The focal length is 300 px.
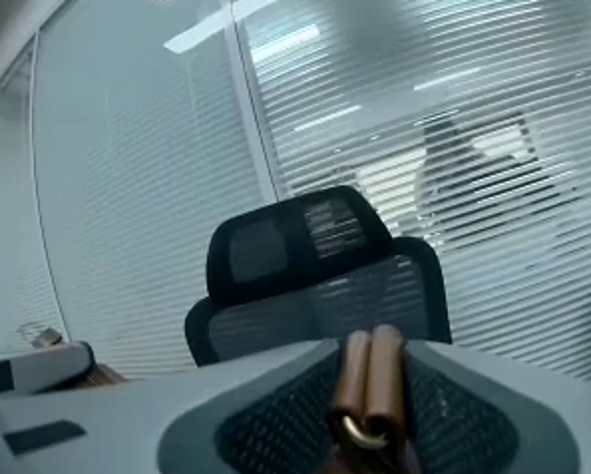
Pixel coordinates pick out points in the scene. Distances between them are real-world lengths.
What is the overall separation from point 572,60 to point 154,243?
47.80 inches

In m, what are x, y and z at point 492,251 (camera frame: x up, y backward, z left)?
(-0.045, -0.560, -0.417)

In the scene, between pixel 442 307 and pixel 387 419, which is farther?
pixel 442 307

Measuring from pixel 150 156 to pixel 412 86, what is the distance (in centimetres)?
76.2

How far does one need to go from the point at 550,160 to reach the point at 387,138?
376 mm

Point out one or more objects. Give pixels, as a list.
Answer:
- metal ring (359, 433)

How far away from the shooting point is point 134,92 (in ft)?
2.91

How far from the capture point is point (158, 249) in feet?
2.92

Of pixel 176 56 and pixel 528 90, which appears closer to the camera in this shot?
pixel 528 90

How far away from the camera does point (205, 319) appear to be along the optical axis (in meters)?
0.63

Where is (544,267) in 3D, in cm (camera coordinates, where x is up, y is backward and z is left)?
(-8.8, -52.0, -53.2)

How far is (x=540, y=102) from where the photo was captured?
0.47 m

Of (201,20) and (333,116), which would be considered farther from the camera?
(201,20)

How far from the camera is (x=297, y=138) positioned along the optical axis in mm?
693

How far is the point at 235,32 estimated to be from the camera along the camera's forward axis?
72.7cm

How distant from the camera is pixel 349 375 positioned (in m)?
0.10

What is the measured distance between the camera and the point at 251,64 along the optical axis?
719 mm

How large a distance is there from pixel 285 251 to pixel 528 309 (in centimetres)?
55.0
